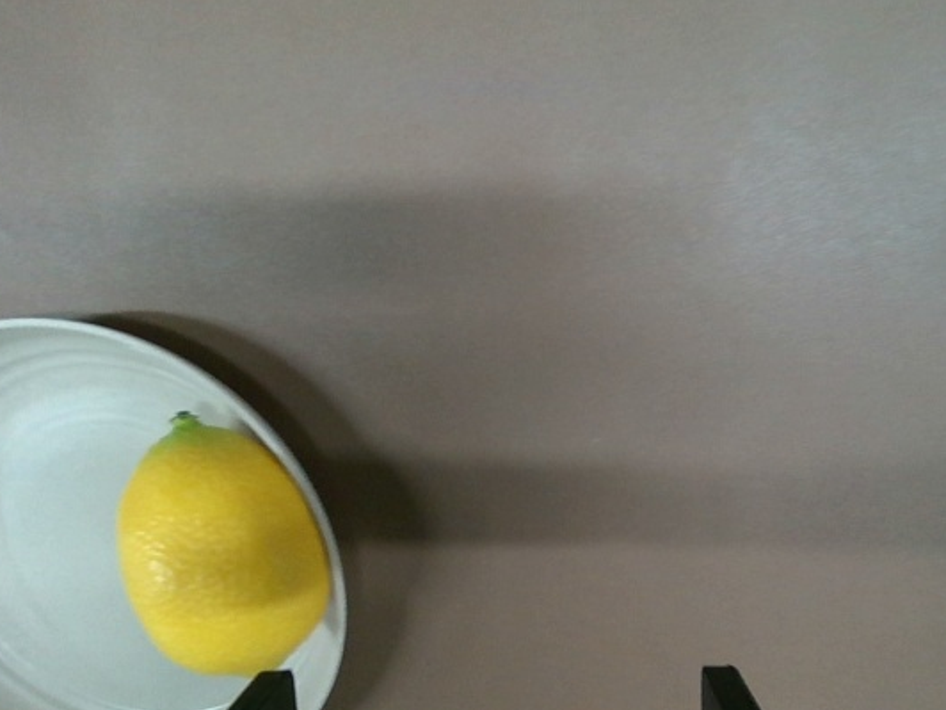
- will need to grip the lemon located at (224,566), how wide is it
Answer in inches.
- I'd say 3.1 inches.
- Which one is farther, camera-wise: the lemon located at (224,566) or the plate located at (77,700)?
- The plate sits farther back.
